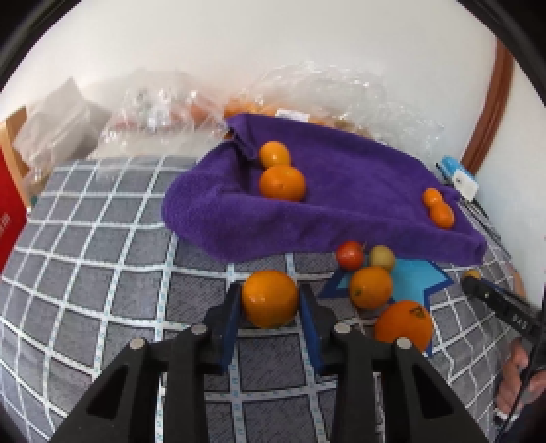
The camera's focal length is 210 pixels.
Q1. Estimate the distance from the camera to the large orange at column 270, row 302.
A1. 10.2 cm

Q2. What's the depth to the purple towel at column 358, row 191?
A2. 22.9 cm

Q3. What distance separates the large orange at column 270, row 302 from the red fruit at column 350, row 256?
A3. 7.4 cm

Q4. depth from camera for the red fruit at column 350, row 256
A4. 14.4 cm

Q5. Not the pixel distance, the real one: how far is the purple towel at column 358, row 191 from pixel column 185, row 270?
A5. 20.3 cm

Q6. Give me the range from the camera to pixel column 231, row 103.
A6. 31.8 cm

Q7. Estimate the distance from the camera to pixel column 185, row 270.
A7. 13.0 cm

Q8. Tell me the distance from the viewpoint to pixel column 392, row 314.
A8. 10.7 cm

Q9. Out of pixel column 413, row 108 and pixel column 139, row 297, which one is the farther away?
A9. pixel column 413, row 108

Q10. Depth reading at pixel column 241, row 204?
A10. 12.5 cm

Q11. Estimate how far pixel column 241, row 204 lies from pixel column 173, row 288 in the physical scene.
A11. 6.8 cm

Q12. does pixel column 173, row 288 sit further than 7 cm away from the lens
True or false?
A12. true

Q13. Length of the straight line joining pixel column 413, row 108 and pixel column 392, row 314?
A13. 45.8 cm

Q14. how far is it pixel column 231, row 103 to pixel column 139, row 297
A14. 34.7 cm

